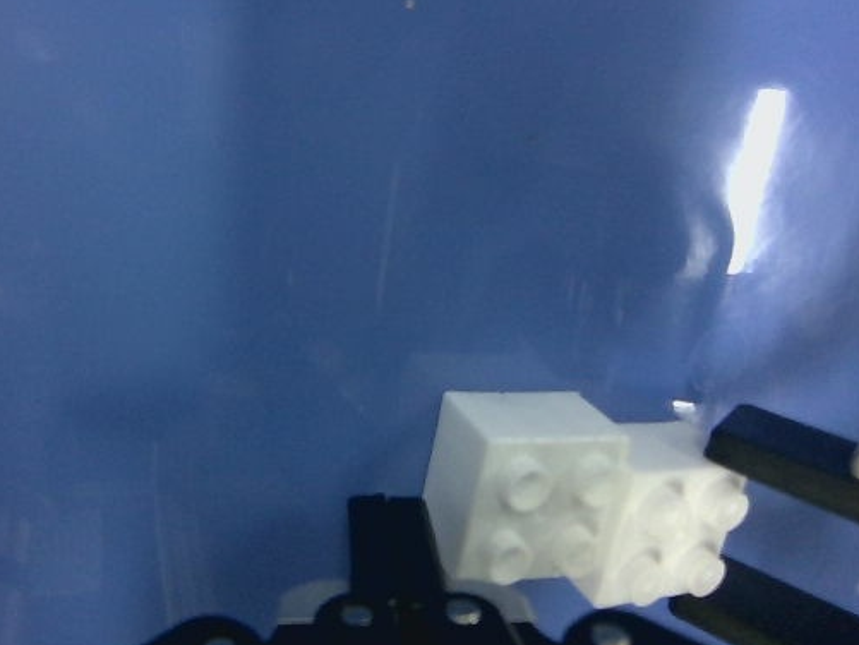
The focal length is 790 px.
- What gripper opening do I need for the block @ [527, 481]?
- ~3.9 centimeters
- How far into the scene is the block @ [527, 481], counting from the camera?
- ~15.0 centimeters
